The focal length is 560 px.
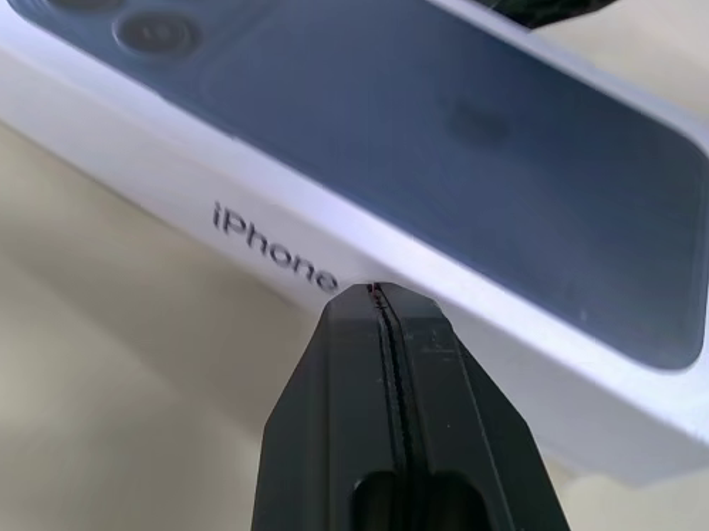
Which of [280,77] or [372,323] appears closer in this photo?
[372,323]

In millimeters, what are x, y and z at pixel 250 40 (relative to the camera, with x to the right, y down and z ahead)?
(-21, -46, 113)

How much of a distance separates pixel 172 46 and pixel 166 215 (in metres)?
0.033

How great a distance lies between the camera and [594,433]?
0.103m

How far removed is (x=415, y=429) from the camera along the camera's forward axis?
0.202 feet

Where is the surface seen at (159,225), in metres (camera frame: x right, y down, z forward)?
(-0.044, -0.009, 0.123)

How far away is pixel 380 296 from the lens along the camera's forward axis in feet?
0.299

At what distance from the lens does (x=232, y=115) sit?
0.100 meters

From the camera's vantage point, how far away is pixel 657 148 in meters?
0.135

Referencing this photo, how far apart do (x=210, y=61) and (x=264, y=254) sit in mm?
39

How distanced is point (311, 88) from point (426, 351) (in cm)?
6.2

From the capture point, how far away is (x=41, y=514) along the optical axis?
0.097 metres

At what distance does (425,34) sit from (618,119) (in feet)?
0.167

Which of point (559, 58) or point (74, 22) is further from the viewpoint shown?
point (559, 58)

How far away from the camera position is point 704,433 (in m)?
0.093

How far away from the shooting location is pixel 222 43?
110 mm

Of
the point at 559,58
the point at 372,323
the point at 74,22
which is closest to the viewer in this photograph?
the point at 372,323

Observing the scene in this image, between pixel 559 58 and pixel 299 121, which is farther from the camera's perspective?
pixel 559 58

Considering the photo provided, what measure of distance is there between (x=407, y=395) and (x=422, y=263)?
3.3cm

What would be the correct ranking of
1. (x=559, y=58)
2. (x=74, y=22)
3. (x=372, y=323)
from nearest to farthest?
(x=372, y=323)
(x=74, y=22)
(x=559, y=58)

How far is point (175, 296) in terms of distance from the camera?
11.9cm

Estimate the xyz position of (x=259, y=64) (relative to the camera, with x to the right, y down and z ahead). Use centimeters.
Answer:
(-1.9, -4.0, 11.0)

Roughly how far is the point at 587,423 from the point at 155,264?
0.297 ft
